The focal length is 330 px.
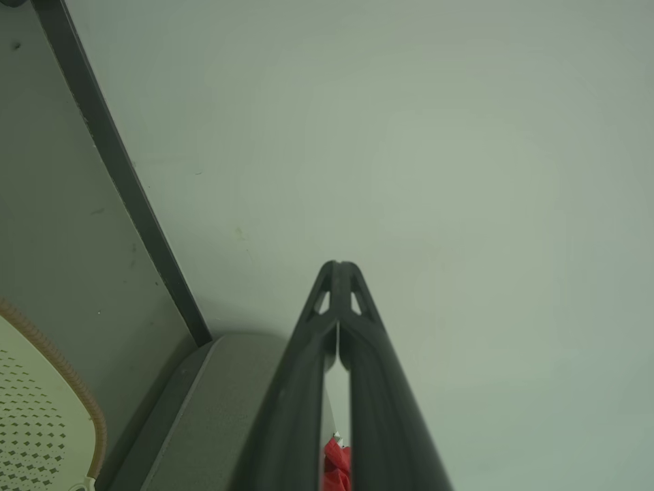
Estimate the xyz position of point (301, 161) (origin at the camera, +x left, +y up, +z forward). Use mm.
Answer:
(43, 147, 594)

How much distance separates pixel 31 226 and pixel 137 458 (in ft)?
1.443

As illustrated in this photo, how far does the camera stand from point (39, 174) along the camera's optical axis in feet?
1.710

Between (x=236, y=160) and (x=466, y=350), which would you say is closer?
(x=236, y=160)

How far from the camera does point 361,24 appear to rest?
1.561ft

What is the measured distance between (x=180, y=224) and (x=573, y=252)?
0.781 m

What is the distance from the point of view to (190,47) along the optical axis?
0.522 m

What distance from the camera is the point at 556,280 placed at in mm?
633

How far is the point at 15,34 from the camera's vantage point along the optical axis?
1.595 feet

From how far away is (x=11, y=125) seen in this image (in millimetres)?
481

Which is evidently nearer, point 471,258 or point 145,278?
point 471,258

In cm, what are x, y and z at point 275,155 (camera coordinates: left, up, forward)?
(8.9, 15.8, 59.5)

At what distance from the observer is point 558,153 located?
1.698 ft

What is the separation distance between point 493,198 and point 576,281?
259mm

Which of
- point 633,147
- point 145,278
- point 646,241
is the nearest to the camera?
point 633,147

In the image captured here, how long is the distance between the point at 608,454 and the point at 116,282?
1.389 metres

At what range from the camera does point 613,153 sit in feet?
1.642

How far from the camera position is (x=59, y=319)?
21.12 inches

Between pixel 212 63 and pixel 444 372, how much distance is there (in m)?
0.834

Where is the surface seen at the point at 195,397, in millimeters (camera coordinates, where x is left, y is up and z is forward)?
(263, -307, 656)

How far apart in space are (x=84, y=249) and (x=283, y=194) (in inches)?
14.68

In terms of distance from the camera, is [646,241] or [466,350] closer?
[646,241]

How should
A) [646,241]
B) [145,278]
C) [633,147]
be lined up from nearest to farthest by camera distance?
[633,147] < [646,241] < [145,278]
